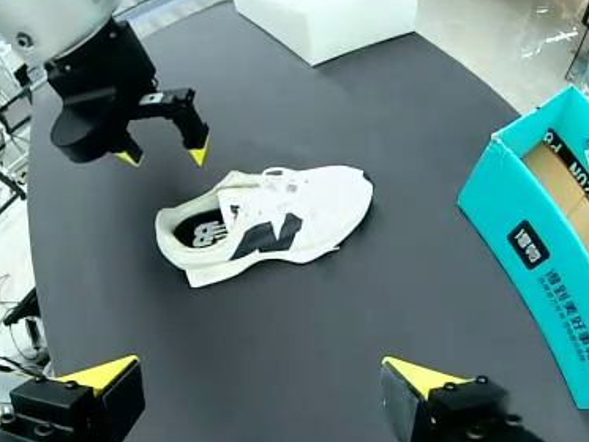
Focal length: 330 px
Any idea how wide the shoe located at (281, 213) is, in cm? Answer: 10.7 centimetres
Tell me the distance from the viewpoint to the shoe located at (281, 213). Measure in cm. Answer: 39.6 centimetres
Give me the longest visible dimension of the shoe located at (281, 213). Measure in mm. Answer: 283 millimetres
